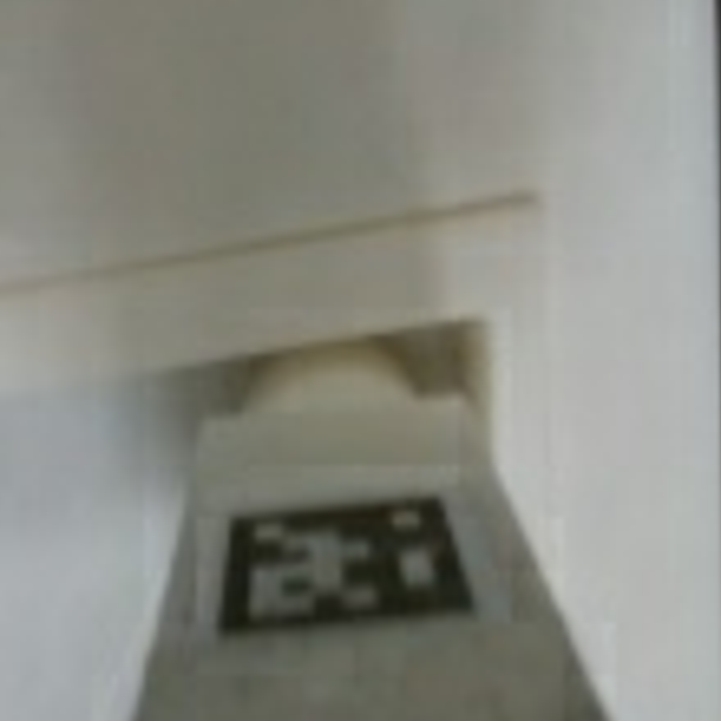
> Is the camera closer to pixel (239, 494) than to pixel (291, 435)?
Yes.
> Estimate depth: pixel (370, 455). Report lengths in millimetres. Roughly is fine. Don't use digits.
Ninety-five millimetres.
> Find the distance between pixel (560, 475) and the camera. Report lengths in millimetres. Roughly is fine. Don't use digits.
One hundred nineteen millimetres.
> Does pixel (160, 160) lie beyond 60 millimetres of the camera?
Yes.
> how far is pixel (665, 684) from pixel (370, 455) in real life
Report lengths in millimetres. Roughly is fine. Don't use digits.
Forty-six millimetres.
